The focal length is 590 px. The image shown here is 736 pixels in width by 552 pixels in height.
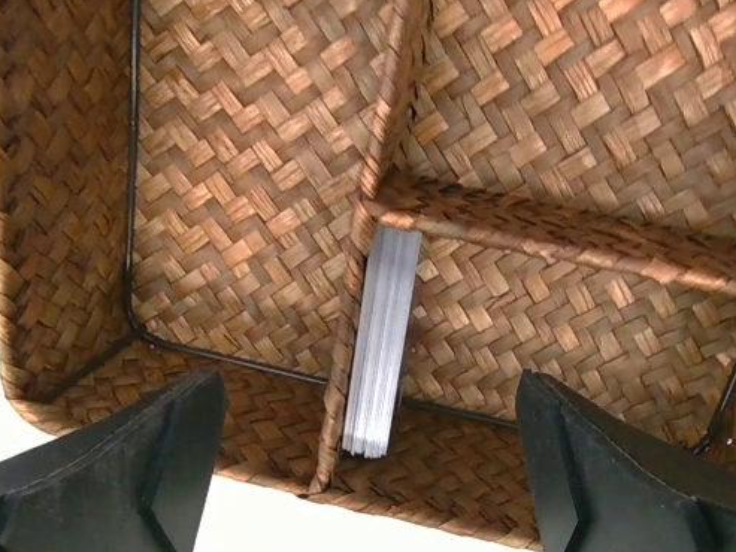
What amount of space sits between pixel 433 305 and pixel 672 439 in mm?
117

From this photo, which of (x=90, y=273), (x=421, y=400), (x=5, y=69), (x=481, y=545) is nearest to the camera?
(x=5, y=69)

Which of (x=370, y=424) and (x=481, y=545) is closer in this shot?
(x=370, y=424)

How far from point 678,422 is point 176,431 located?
20.9 cm

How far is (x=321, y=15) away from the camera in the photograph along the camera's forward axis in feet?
0.71

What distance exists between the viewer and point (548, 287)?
231 mm

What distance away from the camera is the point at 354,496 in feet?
0.61

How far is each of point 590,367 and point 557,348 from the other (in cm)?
1.6

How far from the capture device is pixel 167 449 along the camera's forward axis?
112mm

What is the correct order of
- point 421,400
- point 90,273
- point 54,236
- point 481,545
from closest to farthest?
point 54,236 → point 90,273 → point 421,400 → point 481,545

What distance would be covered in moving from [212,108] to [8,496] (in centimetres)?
18.7

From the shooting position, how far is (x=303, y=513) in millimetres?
282

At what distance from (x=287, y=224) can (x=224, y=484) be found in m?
0.14

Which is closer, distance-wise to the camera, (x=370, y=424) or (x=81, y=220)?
(x=370, y=424)

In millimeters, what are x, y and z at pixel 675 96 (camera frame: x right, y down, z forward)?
(109, -64, 204)

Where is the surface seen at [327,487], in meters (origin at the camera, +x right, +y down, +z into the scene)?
(-0.013, 0.068, 0.185)

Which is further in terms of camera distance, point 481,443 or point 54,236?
point 481,443

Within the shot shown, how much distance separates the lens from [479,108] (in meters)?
0.22

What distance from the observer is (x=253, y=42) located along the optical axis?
0.735 feet

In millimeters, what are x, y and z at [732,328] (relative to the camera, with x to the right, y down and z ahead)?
(144, 21, 223)

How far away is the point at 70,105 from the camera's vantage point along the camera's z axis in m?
0.20

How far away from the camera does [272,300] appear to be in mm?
252

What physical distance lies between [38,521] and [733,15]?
236 mm
